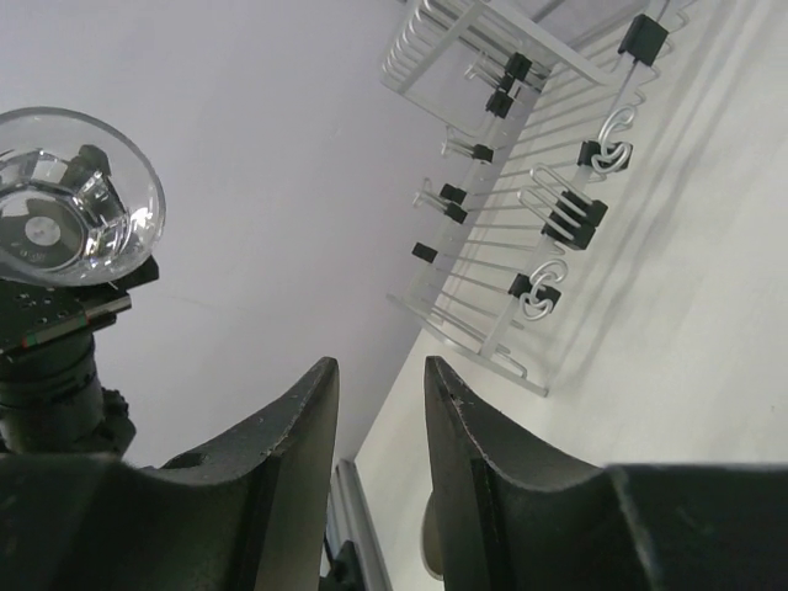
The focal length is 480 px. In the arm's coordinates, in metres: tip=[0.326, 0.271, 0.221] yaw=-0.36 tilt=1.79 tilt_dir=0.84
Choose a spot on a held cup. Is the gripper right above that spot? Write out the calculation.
Held cup: at (68, 198)
Spot straight below the gripper: right of the image
Offset right in the image: about -0.031 m
Offset up in the image: about 0.057 m
Image right, in the arm's axes = (cos(yaw), sin(yaw)) = (cos(-0.36), sin(-0.36)) = (0.936, -0.352)
Image up, in the arm's axes = (-sin(yaw), cos(yaw)) = (0.352, 0.936)
Move = offset right * image right + offset up * image up = -0.031 * (0.936, -0.352) + 0.057 * (0.352, 0.936) = (-0.009, 0.064) m
New position = tip + move = (0.326, 0.271) + (-0.009, 0.064) = (0.317, 0.335) m
Distance to move = sqrt((-0.009)^2 + 0.064^2) = 0.065 m
Lined up (within 0.02 m)? 0.065 >= 0.02, so no
